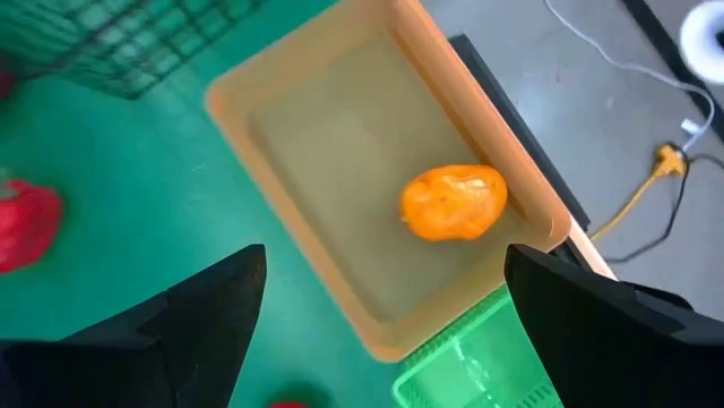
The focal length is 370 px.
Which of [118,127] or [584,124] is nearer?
[118,127]

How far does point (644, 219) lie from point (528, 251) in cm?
141.3

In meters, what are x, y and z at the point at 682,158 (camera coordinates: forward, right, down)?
(1.213, 1.077, -0.143)

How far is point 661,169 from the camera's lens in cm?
119.8

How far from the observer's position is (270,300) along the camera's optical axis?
0.336 meters

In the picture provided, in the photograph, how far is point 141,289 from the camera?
13.12 inches

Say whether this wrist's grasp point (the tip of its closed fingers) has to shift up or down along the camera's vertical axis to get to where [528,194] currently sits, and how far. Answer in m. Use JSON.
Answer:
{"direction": "up", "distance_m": 0.024}

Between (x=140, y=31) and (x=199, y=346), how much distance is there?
15.16 inches

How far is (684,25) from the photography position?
4.118ft

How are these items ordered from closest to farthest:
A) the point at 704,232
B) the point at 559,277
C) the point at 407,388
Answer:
the point at 559,277 < the point at 407,388 < the point at 704,232

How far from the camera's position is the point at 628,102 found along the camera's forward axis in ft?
4.051

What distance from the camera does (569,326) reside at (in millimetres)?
83

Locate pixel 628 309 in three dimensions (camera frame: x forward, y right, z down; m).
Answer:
(0.069, 0.051, 0.021)

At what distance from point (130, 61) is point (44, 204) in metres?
0.150

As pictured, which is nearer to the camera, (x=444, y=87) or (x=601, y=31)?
(x=444, y=87)

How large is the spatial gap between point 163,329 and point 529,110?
1.346 meters

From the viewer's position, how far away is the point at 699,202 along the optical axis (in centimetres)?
120.9

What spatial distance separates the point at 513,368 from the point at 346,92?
0.984ft

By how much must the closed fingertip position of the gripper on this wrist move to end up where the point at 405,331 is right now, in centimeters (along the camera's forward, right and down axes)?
(19.8, 2.8, 9.0)

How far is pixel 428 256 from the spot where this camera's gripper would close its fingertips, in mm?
242

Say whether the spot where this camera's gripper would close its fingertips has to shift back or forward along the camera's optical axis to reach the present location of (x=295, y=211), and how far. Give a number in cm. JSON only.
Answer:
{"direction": "forward", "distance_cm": 22.5}

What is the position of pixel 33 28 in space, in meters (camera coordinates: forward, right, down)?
(0.349, -0.312, -0.164)

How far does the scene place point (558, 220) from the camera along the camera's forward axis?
0.292 metres

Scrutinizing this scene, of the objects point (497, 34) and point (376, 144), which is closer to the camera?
point (376, 144)

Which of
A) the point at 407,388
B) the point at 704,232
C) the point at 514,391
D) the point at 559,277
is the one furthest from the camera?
the point at 704,232

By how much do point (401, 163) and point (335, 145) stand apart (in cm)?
6.4

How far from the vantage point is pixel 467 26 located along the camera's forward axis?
1238mm
